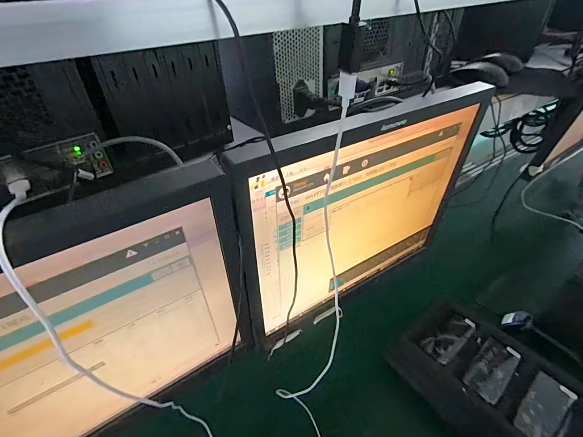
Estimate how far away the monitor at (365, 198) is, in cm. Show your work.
Edge pixels: (224, 169), (494, 92)
True span ≈ 37.5 cm
Apparent span = √((494 - 224)² + (169 - 92)²) = 281 px
Focal length ≈ 300 px
Depth = focal length · true span / apparent span = 300 · 37.5 / 281 = 40.0 cm
